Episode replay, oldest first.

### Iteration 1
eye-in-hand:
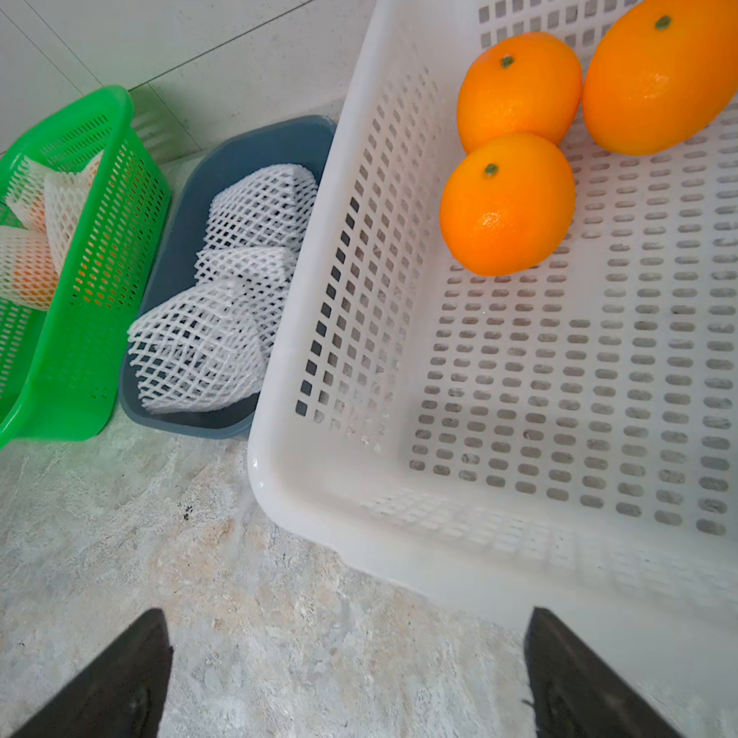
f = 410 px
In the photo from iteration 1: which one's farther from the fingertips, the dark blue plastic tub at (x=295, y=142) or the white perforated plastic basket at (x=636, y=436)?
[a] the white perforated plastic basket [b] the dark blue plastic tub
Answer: [b]
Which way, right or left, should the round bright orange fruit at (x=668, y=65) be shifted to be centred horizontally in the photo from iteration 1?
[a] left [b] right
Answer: [a]

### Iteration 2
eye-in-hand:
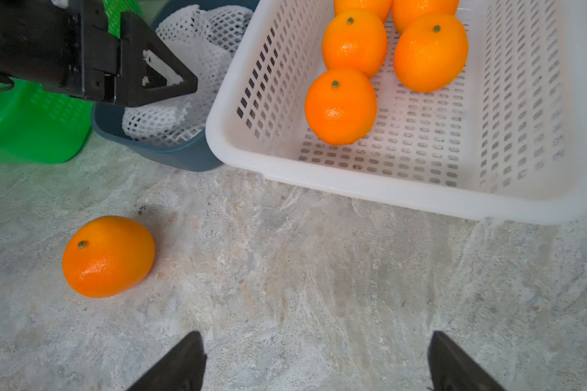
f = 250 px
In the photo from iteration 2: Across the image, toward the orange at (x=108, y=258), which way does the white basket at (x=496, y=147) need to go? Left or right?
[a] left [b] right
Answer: [a]
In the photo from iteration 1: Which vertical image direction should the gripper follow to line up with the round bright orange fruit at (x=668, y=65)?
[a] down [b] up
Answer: [b]
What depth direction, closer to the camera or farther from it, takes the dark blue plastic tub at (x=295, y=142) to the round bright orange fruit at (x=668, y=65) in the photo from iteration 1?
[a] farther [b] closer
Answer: [b]
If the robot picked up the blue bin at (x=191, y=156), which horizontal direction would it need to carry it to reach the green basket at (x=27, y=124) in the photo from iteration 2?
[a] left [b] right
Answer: [a]
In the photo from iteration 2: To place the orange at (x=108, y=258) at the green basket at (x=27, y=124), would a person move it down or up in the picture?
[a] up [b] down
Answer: [a]
